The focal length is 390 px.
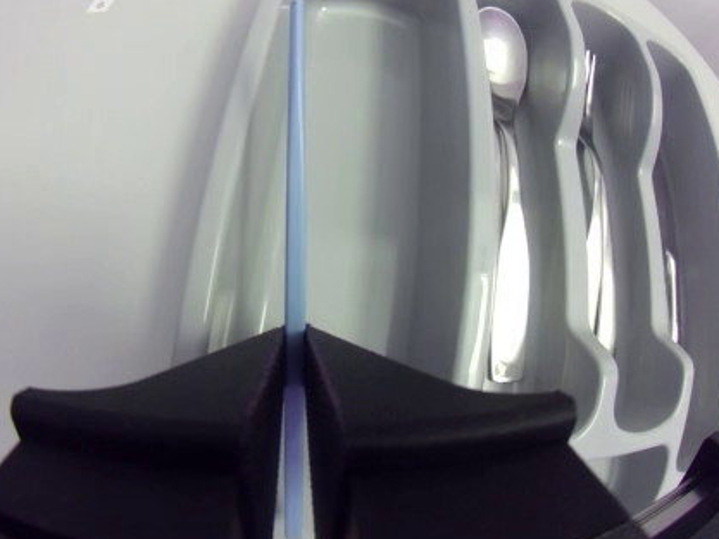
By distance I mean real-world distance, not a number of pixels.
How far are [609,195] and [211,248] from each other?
0.212 meters

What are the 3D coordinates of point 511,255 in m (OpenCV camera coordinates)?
(0.071, -0.005, 0.175)

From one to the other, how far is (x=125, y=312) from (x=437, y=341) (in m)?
0.126

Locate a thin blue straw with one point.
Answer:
[293, 167]

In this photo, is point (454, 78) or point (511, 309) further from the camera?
point (511, 309)

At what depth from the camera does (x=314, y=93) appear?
0.179 meters

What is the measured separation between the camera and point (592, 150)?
0.645 ft

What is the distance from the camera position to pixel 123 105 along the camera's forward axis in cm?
16.3

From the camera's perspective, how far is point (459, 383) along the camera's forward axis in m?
0.115

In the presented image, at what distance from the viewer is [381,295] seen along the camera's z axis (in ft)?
0.534

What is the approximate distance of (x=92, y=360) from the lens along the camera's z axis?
0.452 feet

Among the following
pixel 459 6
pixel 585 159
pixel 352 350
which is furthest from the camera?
pixel 585 159

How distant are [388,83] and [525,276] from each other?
0.118m

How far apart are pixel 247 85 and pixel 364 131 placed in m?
0.074

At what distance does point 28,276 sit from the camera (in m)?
0.138

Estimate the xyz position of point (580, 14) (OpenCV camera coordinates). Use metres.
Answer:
(0.138, -0.143, 0.168)

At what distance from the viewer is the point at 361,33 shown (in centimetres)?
19.2

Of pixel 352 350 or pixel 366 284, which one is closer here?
pixel 352 350
